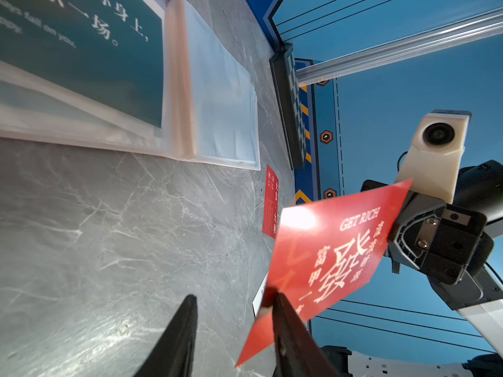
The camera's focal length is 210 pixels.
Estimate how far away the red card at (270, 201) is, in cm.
45.6
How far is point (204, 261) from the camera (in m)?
0.250
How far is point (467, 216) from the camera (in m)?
0.196
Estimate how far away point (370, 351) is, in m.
0.708
